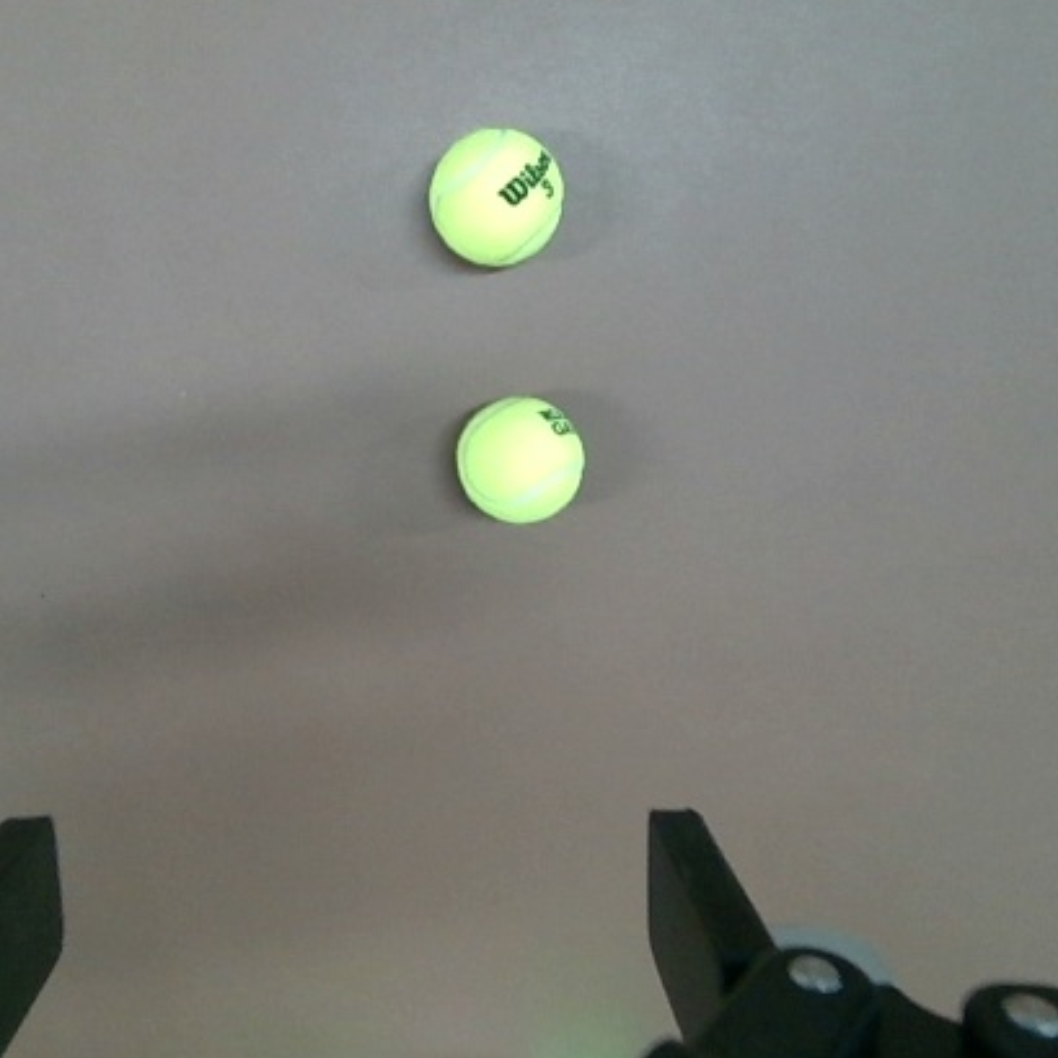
**Looking at the picture, what's the actual width of the tennis ball at pixel column 497, row 182? (in mm) Leave out the unit.**
66

**Report the depth value at the tennis ball at pixel column 497, row 182. (in mm) Leave out the unit.**
482

